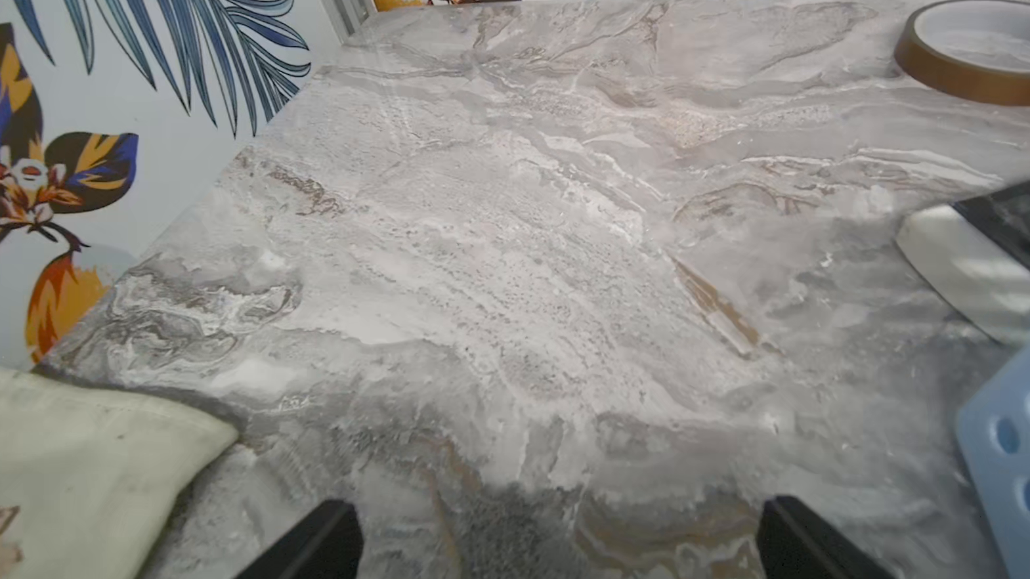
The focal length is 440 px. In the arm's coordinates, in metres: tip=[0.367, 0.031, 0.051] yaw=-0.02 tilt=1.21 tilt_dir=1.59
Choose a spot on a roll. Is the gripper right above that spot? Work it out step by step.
Roll: at (1009, 23)
Spot straight below the gripper: (573, 574)
Gap right in the image ≈ 0.278 m
Gap up in the image ≈ 0.269 m
Image right, in the arm's axes = (cos(yaw), sin(yaw)) = (cos(-0.02), sin(-0.02)) = (1.000, -0.020)
Image up, in the arm's axes = (-sin(yaw), cos(yaw)) = (0.020, 1.000)
Move = gap right × image right + gap up × image up = 0.278 × (1.000, -0.020) + 0.269 × (0.020, 1.000) = (0.283, 0.263) m
Goal = tip + move = (0.367, 0.031) + (0.283, 0.263) = (0.650, 0.294) m
Distance to move = √(0.283² + 0.263²) = 0.386 m
Lined up (within 0.02 m)? 0.386 ≥ 0.02, so no
